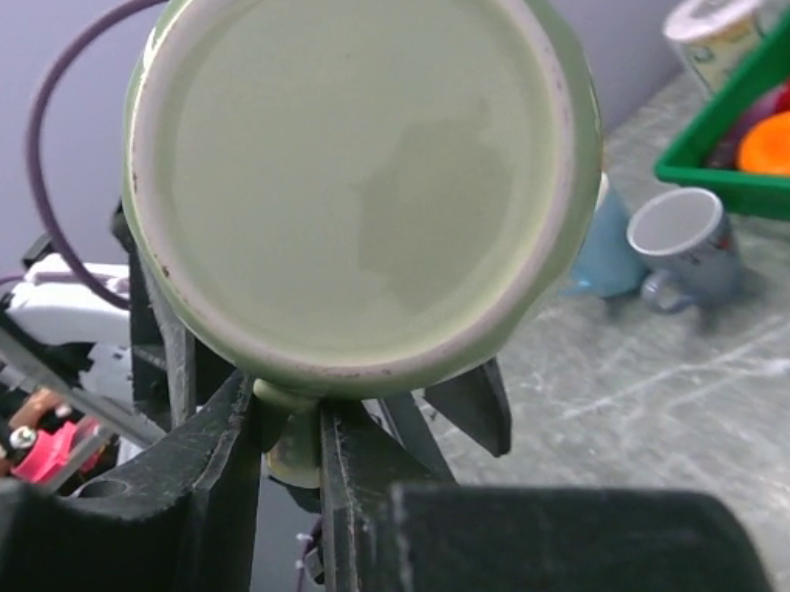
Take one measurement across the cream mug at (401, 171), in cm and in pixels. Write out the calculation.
Actual size: about 7.1 cm
Edge pixels: (125, 171), (599, 171)
Apparent size = 599 - 125 = 474 px
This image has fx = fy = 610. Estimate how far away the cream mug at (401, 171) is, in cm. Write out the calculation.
Depth = focal length * actual size / apparent size = 610 * 7.1 / 474 = 9.1 cm
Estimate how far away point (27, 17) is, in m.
0.629
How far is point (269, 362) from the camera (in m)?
0.098
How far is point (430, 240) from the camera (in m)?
0.091
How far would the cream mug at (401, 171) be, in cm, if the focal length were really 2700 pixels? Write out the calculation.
Depth = focal length * actual size / apparent size = 2700 * 7.1 / 474 = 40.4 cm
